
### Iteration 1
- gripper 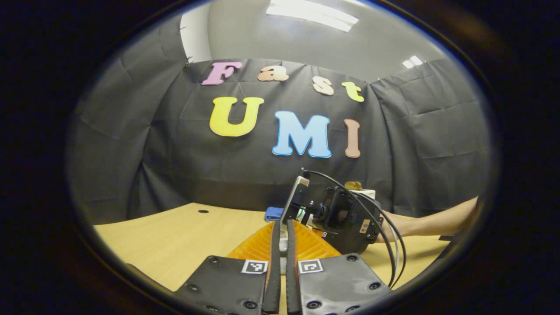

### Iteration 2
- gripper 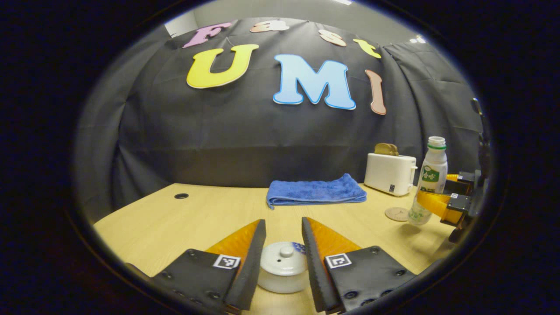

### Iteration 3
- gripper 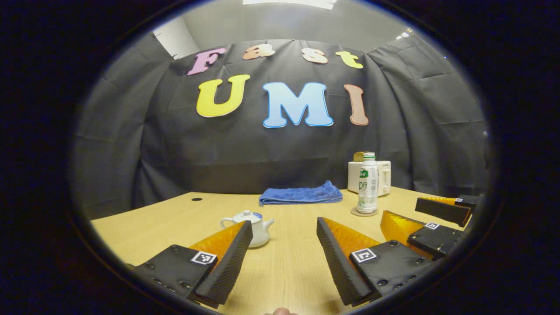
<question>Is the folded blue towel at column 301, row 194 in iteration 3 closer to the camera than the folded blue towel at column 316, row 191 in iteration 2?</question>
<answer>No</answer>
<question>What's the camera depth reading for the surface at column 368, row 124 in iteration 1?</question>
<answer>969 millimeters</answer>
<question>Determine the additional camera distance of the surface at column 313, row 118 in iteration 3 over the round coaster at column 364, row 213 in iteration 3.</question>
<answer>343 millimeters</answer>
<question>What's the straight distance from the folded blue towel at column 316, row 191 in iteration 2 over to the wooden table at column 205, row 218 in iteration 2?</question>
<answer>358 millimeters</answer>
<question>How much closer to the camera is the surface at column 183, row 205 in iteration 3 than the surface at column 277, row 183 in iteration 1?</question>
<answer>309 millimeters</answer>
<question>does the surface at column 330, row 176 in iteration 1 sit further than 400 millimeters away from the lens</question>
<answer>Yes</answer>
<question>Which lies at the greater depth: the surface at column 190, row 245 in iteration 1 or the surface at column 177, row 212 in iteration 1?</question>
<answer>The surface at column 177, row 212 in iteration 1</answer>
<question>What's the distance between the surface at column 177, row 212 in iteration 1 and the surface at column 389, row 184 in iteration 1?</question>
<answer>1432 millimeters</answer>
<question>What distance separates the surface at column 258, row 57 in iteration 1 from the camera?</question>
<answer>1054 millimeters</answer>
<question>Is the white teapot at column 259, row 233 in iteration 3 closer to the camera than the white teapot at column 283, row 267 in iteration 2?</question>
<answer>No</answer>
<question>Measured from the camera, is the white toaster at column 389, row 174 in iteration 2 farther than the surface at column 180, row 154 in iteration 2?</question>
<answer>No</answer>
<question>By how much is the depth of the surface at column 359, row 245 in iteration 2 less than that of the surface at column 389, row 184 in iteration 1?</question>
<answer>649 millimeters</answer>
